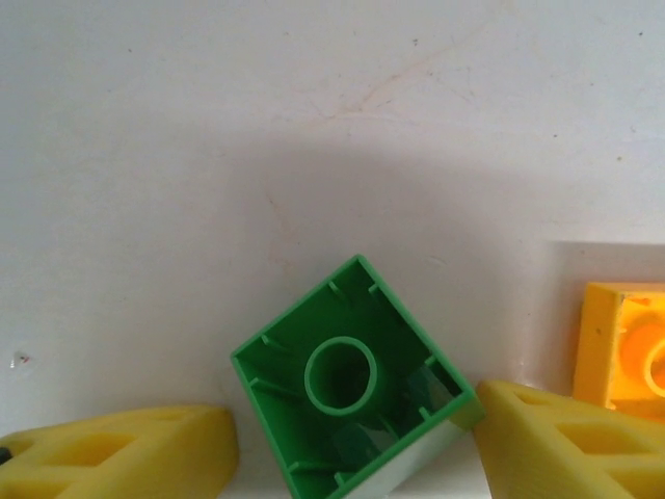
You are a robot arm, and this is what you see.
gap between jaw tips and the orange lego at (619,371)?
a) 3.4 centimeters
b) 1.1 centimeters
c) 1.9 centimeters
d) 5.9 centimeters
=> d
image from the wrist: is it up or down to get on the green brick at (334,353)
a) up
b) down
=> a
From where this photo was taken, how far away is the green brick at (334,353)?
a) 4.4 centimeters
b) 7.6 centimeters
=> b
